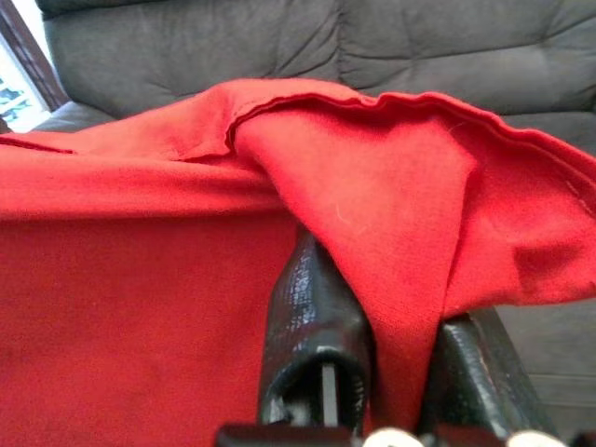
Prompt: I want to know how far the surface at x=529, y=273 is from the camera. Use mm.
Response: 65 mm

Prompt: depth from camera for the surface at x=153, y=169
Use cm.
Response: 9.1 cm

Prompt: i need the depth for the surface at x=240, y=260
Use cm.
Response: 10.3 cm

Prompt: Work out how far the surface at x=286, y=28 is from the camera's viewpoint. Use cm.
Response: 77.3 cm

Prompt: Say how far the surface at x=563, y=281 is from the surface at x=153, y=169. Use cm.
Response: 8.8 cm

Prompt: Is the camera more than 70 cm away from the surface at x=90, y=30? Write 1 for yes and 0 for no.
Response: 1

